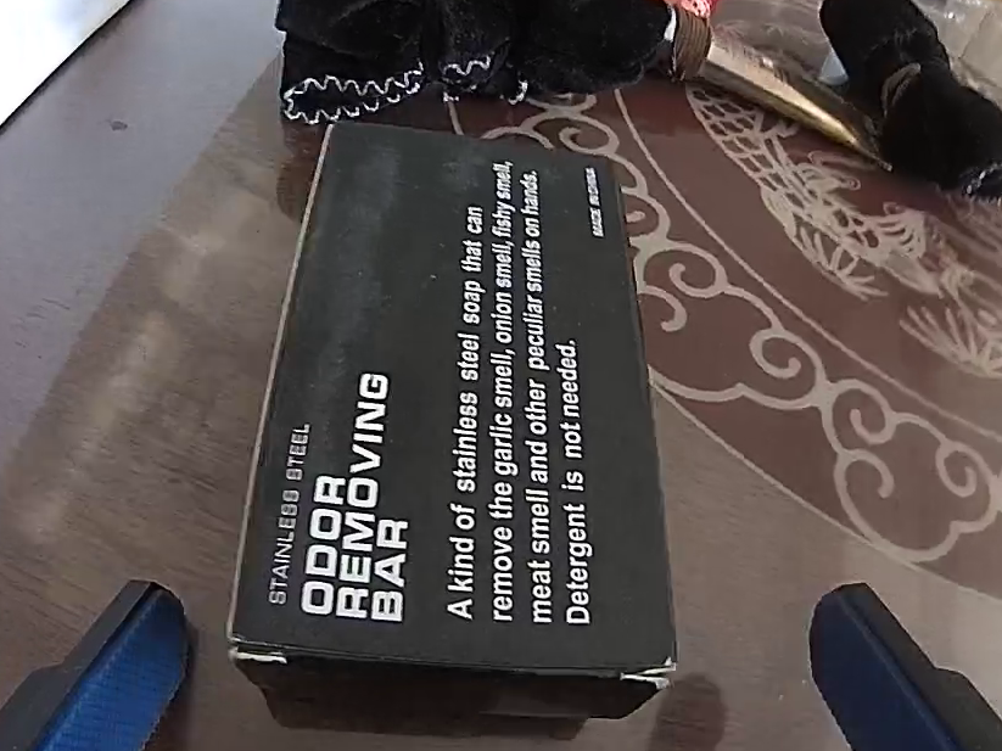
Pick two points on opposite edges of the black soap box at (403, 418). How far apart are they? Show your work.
Physical size ≈ 5.8 cm
Edge pixels: (266, 405), (653, 444)
Size in the image = sqrt((653 - 266)^2 + (444 - 405)^2) = 389 px
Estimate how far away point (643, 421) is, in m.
0.114
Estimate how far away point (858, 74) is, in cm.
24.8
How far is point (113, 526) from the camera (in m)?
0.124
